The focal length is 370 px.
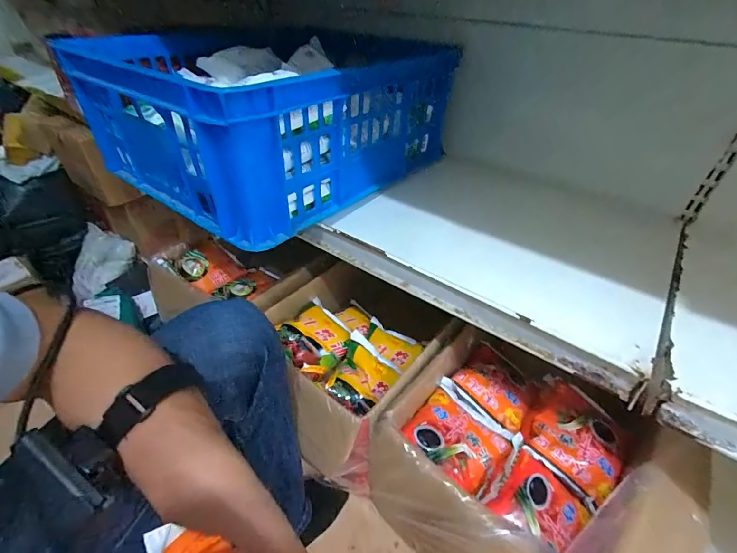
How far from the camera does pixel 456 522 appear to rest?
383 millimetres

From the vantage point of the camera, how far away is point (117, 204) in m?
1.026

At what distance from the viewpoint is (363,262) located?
1.631ft

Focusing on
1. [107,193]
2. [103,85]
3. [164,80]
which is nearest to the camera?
[164,80]

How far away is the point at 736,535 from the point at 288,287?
882mm

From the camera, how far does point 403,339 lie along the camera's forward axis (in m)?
0.639

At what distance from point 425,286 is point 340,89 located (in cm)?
25.2

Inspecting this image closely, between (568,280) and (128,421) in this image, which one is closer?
(128,421)

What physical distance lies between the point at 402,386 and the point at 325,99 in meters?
0.370

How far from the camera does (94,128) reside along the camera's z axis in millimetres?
553

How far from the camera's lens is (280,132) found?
0.398 m

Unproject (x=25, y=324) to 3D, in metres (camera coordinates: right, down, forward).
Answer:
(-0.238, 0.033, 0.256)

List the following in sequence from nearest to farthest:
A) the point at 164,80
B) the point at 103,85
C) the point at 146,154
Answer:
the point at 164,80 < the point at 103,85 < the point at 146,154

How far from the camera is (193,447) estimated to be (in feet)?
0.817

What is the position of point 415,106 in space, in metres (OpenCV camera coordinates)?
(0.076, -0.275, 0.597)

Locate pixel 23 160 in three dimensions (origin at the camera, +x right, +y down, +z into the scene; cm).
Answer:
(-94.3, -31.6, 100.7)

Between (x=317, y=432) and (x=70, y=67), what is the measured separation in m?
0.567

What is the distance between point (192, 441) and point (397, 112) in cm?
51.9

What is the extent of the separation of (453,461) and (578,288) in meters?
0.261

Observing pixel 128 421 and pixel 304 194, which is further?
pixel 304 194

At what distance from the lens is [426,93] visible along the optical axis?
589 millimetres

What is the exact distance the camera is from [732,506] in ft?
2.127

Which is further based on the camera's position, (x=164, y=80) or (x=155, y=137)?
(x=155, y=137)
